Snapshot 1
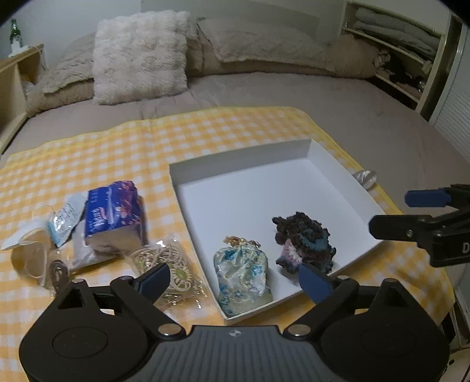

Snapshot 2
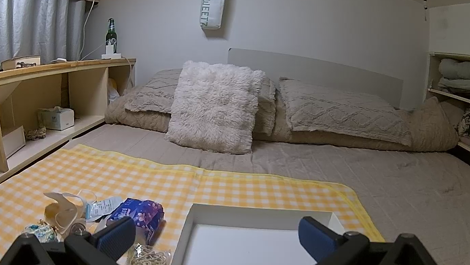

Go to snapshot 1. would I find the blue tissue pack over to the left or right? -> Left.
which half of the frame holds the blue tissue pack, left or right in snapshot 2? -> Left.
